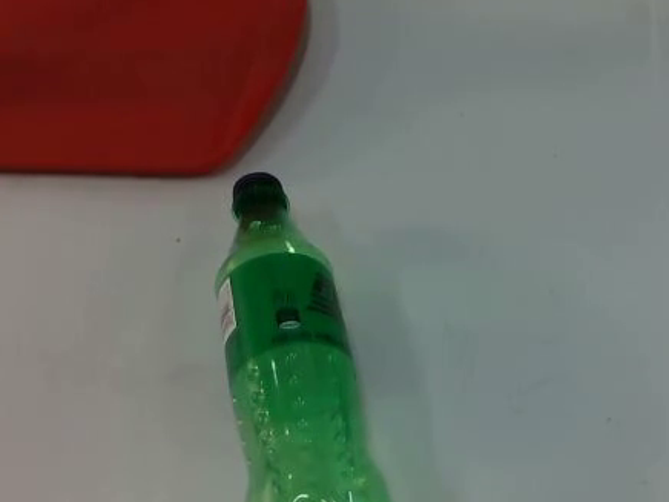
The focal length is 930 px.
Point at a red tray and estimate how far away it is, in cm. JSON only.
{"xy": [114, 60], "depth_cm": 67.6}
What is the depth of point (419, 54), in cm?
66.9
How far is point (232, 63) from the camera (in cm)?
66.8
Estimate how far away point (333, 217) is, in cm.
56.6
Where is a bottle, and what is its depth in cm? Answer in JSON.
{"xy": [315, 478], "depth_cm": 36.9}
